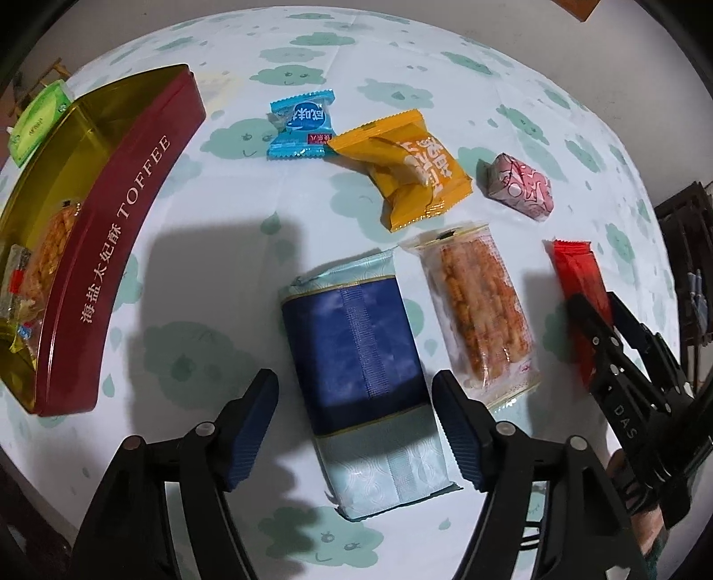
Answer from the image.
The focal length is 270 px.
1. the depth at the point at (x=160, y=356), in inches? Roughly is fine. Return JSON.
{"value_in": 5}
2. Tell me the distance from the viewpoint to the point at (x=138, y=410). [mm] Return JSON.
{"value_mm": 107}
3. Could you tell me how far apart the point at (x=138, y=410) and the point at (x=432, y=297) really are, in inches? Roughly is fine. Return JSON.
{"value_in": 7}
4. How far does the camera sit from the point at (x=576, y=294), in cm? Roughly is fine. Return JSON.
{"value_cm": 14}
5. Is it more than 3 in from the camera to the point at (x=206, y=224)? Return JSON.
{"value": true}
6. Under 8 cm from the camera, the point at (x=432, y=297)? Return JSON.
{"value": false}
